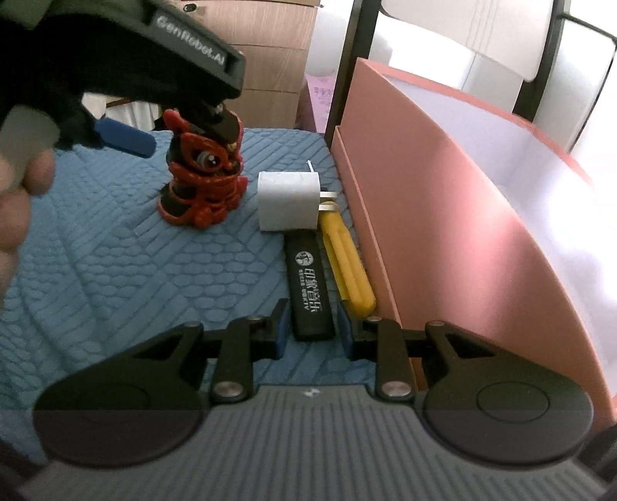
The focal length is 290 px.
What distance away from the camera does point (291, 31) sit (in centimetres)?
66.9

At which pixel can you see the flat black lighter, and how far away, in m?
[308,285], 0.184 m

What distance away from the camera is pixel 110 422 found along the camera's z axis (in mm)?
37

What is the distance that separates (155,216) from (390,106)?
0.206 metres

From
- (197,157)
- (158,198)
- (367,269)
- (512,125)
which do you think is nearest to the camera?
(197,157)

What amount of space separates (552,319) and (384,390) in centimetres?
5.5

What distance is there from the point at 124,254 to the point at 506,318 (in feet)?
0.775

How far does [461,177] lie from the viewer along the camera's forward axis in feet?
0.370

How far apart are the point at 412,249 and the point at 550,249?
1.011ft

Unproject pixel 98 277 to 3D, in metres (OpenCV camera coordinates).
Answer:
(-0.160, 0.028, 0.166)

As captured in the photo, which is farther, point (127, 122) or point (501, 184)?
point (127, 122)

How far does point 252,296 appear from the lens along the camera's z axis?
183 millimetres

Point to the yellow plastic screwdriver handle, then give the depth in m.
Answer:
[347,265], 0.191 m

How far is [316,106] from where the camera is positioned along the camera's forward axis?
105.7 centimetres

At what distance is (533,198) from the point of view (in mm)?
342

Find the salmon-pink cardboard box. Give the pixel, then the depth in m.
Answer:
[443, 215], 0.125 m

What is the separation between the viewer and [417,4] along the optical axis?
9.43 inches

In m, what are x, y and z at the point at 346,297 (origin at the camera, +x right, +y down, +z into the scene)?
(0.020, 0.037, 0.181)

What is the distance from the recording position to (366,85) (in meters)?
0.237

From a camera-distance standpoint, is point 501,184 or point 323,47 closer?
point 501,184
